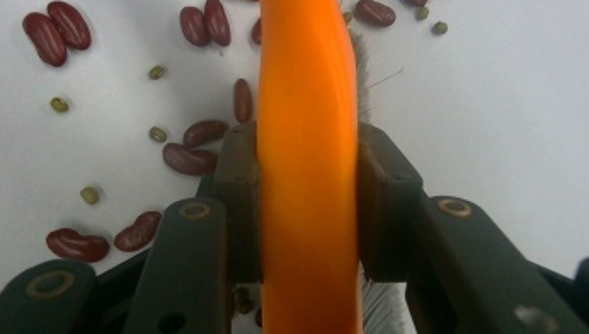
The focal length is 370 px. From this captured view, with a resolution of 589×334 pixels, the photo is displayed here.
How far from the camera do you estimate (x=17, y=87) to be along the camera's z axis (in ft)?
0.35

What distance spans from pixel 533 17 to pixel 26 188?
212mm

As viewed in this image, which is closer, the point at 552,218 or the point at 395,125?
the point at 395,125

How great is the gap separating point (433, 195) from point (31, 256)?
0.14m

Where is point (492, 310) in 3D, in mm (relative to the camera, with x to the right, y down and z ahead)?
(25, 18, 48)

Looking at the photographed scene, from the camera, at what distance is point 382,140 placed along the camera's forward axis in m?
0.09

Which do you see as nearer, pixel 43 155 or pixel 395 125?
pixel 43 155

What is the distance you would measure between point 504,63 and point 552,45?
30 mm

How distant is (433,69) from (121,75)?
0.12m

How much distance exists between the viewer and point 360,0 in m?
0.14

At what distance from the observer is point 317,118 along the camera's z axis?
72 mm

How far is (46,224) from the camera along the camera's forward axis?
108 mm

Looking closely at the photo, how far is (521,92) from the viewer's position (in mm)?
168

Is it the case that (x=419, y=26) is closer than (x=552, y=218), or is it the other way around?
(x=419, y=26)

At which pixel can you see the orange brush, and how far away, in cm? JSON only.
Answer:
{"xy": [307, 123], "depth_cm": 7.2}

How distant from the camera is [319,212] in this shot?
0.245 ft

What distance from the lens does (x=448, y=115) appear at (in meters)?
0.15

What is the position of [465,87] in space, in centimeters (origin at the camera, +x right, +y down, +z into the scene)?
(7.2, -3.3, 15.8)
